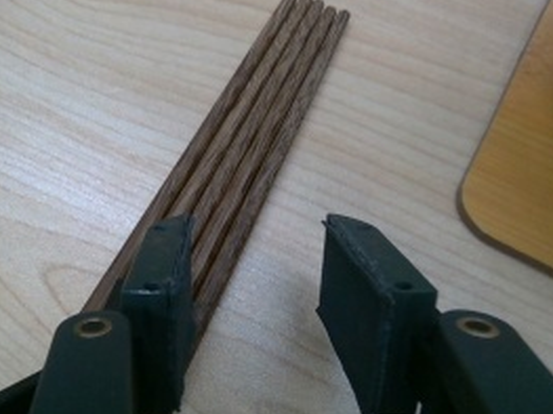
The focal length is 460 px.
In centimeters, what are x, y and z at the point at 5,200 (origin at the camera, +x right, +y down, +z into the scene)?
(-8.1, -0.2, 12.8)

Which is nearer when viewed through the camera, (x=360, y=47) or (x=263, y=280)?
(x=263, y=280)

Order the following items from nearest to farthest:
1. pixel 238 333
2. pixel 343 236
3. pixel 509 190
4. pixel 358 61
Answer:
pixel 343 236 < pixel 238 333 < pixel 509 190 < pixel 358 61

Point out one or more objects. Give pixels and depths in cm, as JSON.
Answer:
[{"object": "orange mat", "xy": [551, 200], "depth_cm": 14.1}]

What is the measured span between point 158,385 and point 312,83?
0.367ft

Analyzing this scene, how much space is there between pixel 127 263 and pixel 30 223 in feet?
0.11

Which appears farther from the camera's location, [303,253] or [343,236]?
[303,253]

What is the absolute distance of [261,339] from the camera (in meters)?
0.12

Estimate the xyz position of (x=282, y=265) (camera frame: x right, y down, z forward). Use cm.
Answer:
(0.1, 1.6, 12.8)

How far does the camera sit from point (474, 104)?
0.518 ft

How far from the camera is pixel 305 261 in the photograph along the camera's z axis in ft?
0.42

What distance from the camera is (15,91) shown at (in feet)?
0.47

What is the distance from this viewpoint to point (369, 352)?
0.08m

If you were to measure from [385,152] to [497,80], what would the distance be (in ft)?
0.16

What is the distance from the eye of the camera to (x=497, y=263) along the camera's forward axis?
0.442ft

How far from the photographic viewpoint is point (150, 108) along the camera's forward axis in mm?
146

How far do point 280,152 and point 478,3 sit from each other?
9.9cm

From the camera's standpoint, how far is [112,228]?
0.13m
